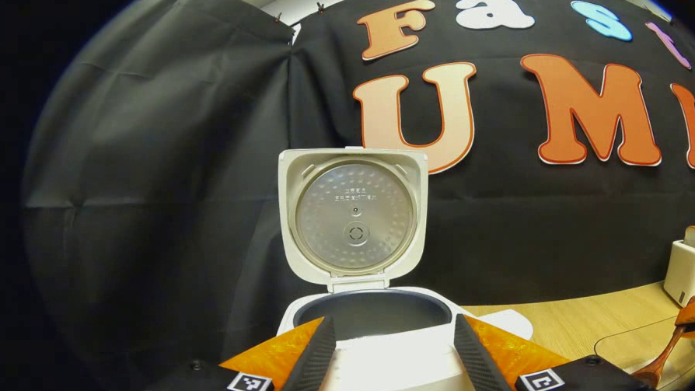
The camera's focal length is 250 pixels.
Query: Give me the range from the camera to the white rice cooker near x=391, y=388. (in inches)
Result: 3.7 in.
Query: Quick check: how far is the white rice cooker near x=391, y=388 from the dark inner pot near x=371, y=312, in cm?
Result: approx 29.9 cm
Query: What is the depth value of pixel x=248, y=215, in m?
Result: The depth is 0.665 m.
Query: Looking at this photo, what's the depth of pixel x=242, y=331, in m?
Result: About 0.532 m.
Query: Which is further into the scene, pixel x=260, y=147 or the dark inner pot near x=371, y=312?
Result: Pixel x=260, y=147.
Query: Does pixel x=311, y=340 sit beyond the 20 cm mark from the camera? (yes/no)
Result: No
